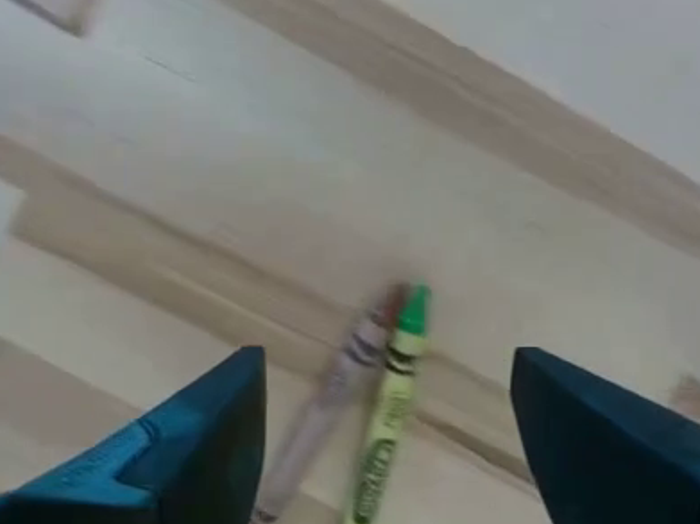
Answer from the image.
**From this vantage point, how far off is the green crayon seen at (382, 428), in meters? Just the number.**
0.168

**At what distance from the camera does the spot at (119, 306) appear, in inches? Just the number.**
6.6

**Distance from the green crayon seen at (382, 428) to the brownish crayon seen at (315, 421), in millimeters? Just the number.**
20

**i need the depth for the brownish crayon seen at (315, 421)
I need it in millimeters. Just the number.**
170

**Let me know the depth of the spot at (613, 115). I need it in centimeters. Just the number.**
14.7

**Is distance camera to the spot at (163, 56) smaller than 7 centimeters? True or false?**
false

